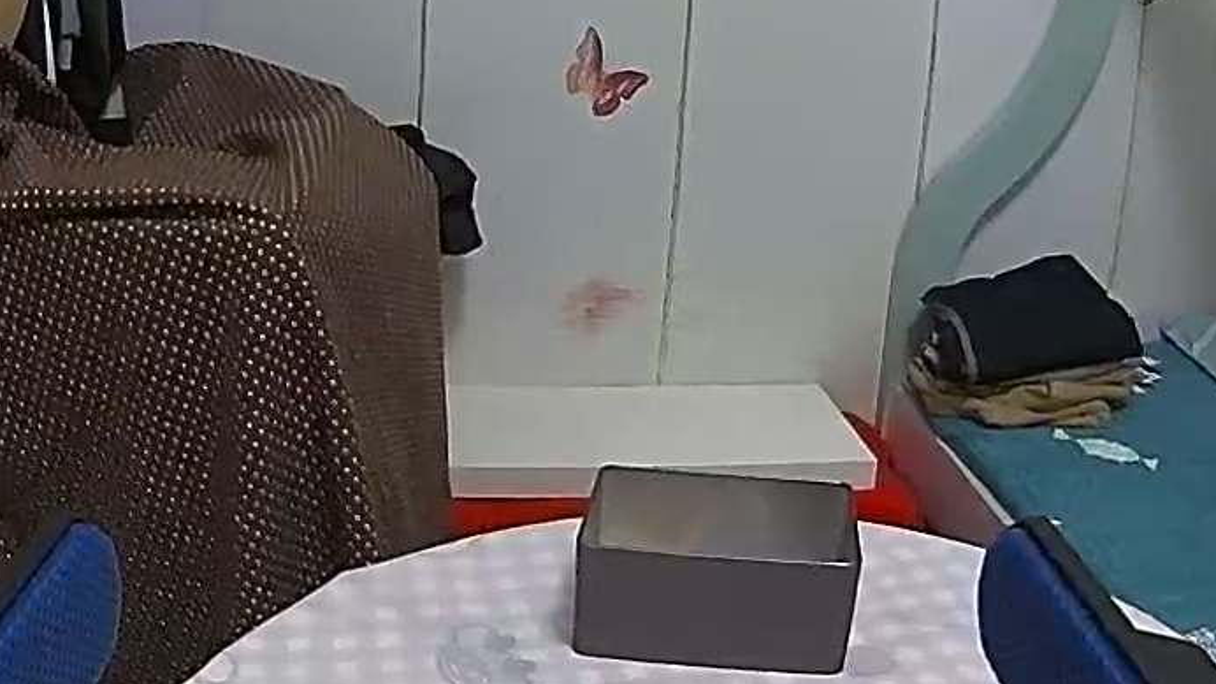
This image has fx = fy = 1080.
Question: Where would you grab the brown patterned cloth @ (x=181, y=338), its left or right side, to pull it out toward the nearest side edge of the image?
Answer: left

Question: Which half of the picture would contain the part of the brown patterned cloth @ (x=181, y=338), left or right, after a flip that keeps the top and bottom edges where they are?
Answer: right

